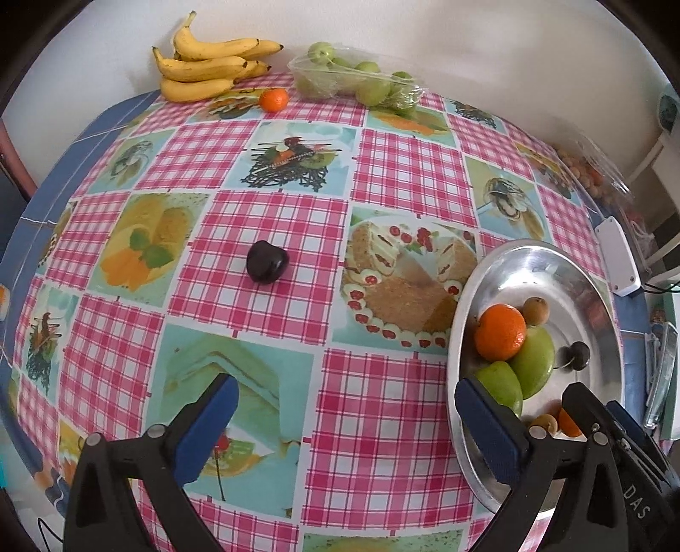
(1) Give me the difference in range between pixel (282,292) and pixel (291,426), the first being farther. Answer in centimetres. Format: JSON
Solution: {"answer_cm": 3.2}
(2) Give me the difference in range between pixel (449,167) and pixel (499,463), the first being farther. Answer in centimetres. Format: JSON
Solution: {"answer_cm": 18.4}
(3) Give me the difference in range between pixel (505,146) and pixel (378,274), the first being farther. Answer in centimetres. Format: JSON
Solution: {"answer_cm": 10.2}
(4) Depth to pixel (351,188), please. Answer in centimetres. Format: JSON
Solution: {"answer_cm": 22.0}
